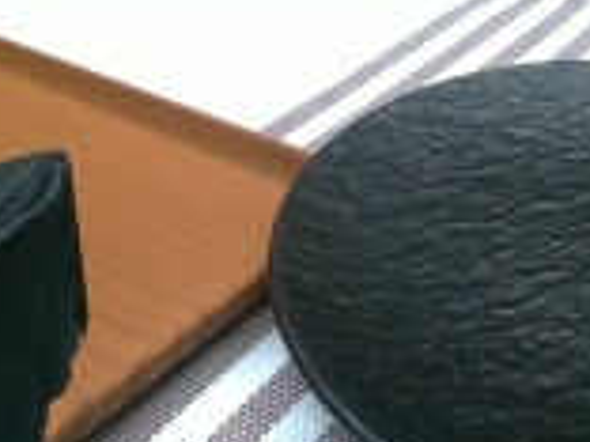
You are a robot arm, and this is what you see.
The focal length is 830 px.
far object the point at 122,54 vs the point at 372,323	the point at 122,54
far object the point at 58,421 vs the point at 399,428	the point at 58,421
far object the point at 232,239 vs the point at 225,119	the point at 225,119
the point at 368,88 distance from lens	14 in
